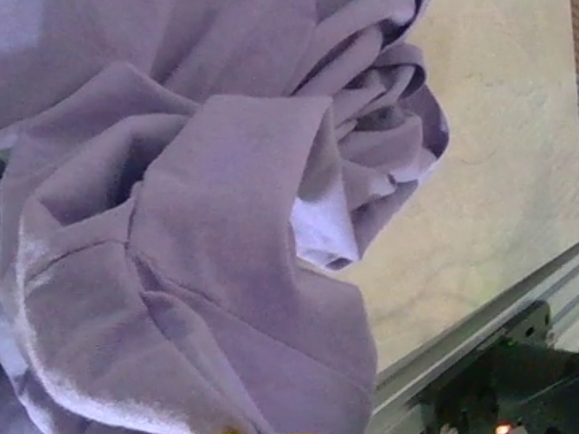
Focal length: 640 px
the surface at (550, 249) distance from lens - 608 millimeters
camera depth of the t-shirt at (158, 81) - 259 millimeters
the surface at (170, 425) distance from viewpoint - 101 millimeters
